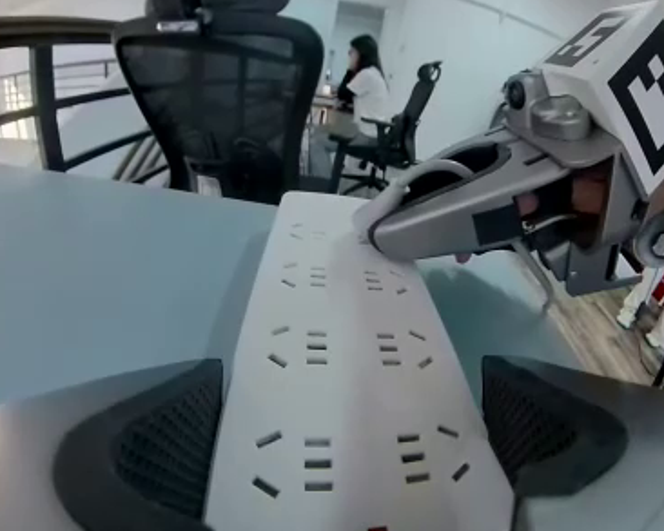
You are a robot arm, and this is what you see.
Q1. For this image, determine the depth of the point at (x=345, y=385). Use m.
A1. 0.098 m

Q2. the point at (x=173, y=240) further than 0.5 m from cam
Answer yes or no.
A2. no

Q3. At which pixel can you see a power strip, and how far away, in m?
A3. (x=329, y=310), 0.117 m

